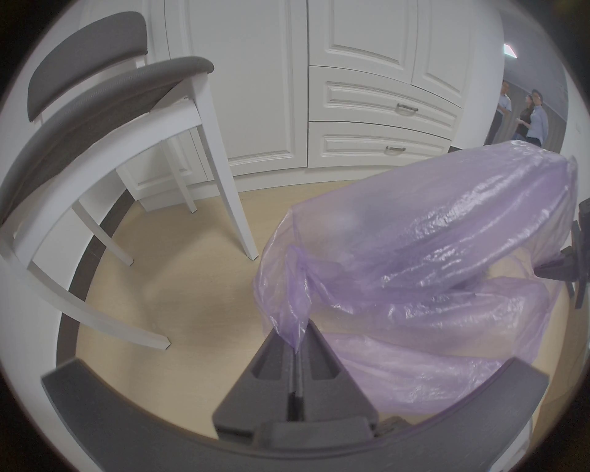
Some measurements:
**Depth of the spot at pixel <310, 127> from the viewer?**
about 48.3 cm

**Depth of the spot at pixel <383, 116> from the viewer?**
about 46.0 cm

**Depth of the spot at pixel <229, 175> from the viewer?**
about 25.1 cm

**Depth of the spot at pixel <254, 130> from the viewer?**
about 46.4 cm

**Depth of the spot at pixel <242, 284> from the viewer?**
about 39.1 cm

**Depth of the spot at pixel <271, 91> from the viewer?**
about 37.6 cm

